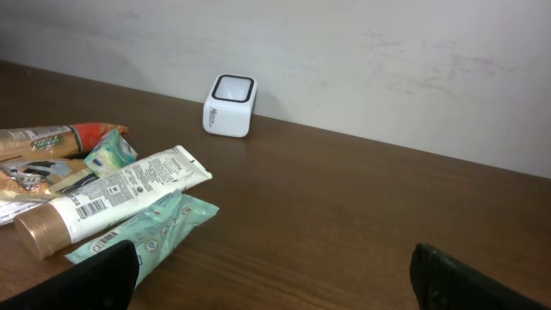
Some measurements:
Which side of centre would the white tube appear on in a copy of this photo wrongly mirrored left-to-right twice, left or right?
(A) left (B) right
A
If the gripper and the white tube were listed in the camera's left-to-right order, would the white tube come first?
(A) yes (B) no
A
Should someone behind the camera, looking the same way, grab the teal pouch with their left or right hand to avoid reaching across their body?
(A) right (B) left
B
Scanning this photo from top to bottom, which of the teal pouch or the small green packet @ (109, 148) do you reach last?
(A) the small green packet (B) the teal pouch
B
